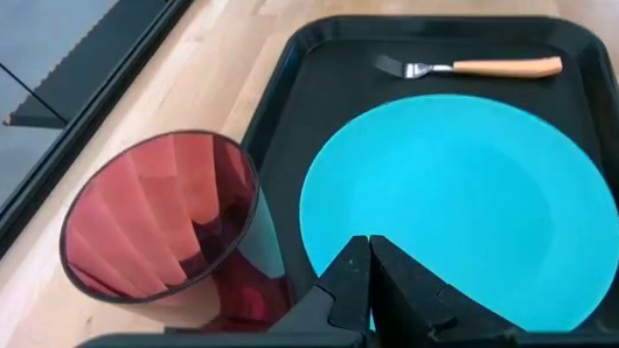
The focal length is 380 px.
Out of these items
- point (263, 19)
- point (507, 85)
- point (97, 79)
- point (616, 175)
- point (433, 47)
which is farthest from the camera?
point (97, 79)

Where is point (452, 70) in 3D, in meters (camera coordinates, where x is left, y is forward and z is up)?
(-0.163, 0.422, 0.117)

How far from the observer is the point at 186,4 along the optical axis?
24.34 inches

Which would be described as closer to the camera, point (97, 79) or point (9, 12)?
point (97, 79)

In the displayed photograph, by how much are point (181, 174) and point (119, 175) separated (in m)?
0.030

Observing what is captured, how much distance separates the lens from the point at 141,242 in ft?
0.690

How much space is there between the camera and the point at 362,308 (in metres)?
0.062

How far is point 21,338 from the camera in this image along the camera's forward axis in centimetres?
31.8

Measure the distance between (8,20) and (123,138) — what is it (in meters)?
2.864

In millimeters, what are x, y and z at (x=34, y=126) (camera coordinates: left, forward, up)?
(1275, 1840, 218)

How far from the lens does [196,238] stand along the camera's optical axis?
244 mm

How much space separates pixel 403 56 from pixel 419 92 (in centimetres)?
6.9

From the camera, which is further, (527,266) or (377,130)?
(377,130)

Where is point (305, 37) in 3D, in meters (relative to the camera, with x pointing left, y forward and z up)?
(0.004, 0.496, 0.175)

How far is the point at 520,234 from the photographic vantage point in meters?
0.288

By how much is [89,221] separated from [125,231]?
0.020 meters

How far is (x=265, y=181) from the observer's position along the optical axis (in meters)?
0.376

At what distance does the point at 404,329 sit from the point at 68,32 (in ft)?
9.294

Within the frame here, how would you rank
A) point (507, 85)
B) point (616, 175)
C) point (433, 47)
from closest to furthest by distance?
1. point (616, 175)
2. point (507, 85)
3. point (433, 47)

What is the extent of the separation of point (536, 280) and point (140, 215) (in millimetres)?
267

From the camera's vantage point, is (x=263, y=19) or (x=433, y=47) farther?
(x=263, y=19)

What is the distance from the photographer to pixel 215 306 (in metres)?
0.172

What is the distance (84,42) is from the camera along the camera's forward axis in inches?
88.18
